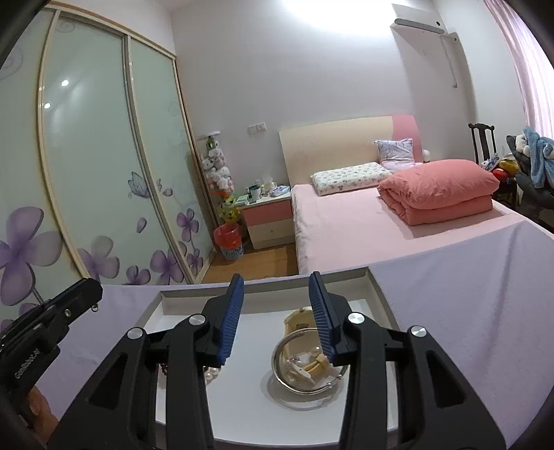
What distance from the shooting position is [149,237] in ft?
3.999

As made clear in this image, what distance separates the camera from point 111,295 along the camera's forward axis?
0.371 meters

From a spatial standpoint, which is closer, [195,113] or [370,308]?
[370,308]

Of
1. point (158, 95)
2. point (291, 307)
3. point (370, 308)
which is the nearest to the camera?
point (370, 308)

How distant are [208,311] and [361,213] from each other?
1242 millimetres

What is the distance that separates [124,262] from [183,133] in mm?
1407

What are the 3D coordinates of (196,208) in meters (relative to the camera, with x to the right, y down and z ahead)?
(-0.750, -0.152, 1.916)

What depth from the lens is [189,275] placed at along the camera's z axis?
1.543 meters

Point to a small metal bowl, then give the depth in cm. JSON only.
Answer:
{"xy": [308, 374], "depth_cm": 15.1}

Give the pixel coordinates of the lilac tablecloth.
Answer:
(467, 294)

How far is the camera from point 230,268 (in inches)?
71.18

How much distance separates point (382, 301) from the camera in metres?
0.203

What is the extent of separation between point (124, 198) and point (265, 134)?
1398 mm

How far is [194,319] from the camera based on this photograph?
0.077 m

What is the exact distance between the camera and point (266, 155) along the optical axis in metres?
2.009

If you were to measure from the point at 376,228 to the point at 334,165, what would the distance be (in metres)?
1.085

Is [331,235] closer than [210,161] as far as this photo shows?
Yes

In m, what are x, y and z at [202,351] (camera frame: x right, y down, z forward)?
(-0.027, 0.046, 0.065)

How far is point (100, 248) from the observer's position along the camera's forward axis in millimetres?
794
